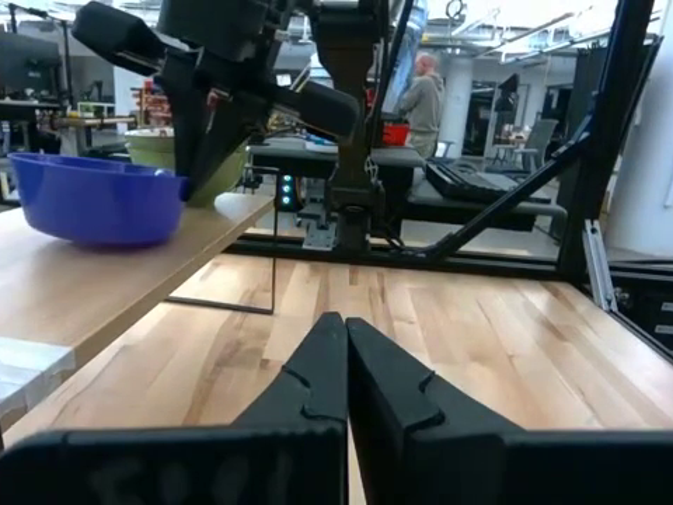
<question>quick check: the blue bowl at [97, 202] left or right of the tool tip</question>
<answer>left</answer>
<question>How far should I advance the hand so its fingertips are level with the blue bowl at [97, 202] in metres? No need to be exact. Number only.</question>
<answer>0.16</answer>
